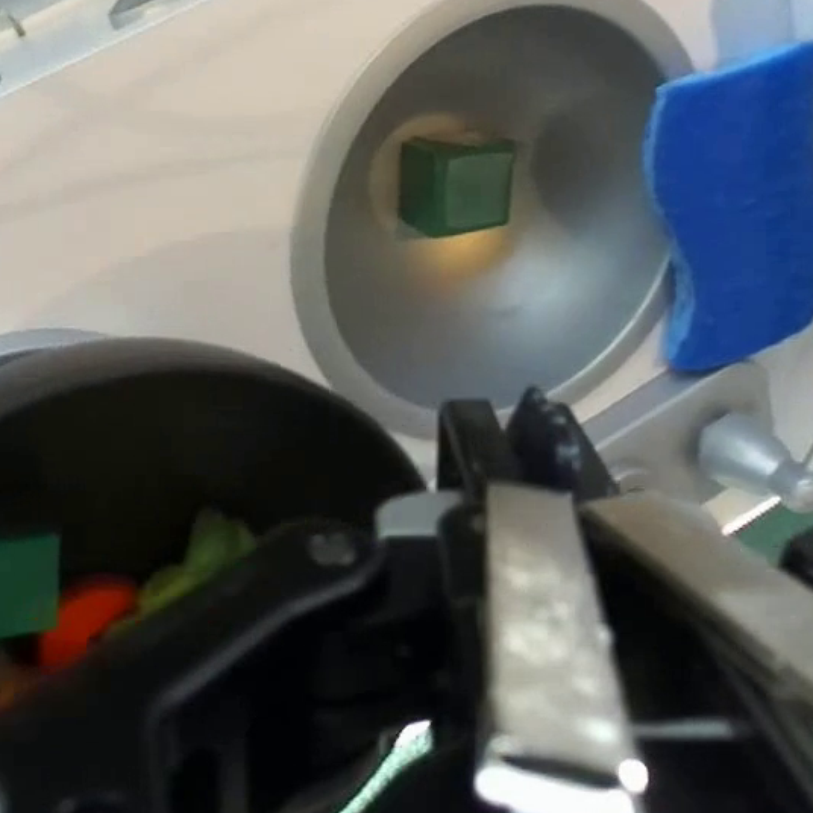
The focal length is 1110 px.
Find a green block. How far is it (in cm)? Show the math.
Location: (454, 187)
Endpoints: (398, 186), (512, 191)
Span in pixels = √((512 - 398)² + (191 - 186)²) = 114 px
Actual span ≈ 4.3 cm
Distance from the camera = focal length · actual span / span in pixels = 1110 · 4.3 / 114 = 41.9 cm
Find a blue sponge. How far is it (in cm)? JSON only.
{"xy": [742, 204], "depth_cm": 38.8}
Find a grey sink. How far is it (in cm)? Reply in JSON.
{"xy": [502, 302], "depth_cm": 43.4}
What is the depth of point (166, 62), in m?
0.31
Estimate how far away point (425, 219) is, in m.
0.42
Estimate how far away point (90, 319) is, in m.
0.33
